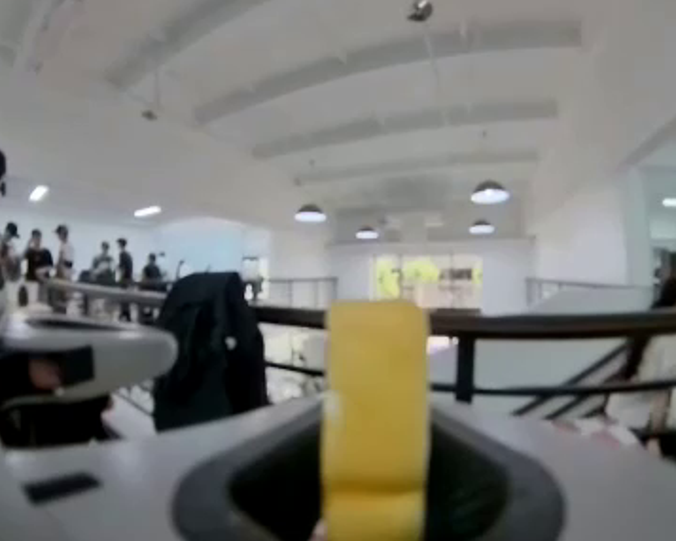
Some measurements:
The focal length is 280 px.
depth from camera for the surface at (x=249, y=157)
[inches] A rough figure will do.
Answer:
The camera is 203 inches from the surface at (x=249, y=157).
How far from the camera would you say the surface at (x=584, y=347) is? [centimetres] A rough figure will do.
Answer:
The surface at (x=584, y=347) sits about 160 centimetres away.
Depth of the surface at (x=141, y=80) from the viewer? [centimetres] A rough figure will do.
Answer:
286 centimetres or so.
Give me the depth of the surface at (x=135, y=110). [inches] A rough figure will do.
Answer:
132 inches from the camera.
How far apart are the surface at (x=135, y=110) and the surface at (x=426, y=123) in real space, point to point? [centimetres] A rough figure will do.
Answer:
They're about 429 centimetres apart.
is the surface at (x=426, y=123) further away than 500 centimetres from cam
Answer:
No
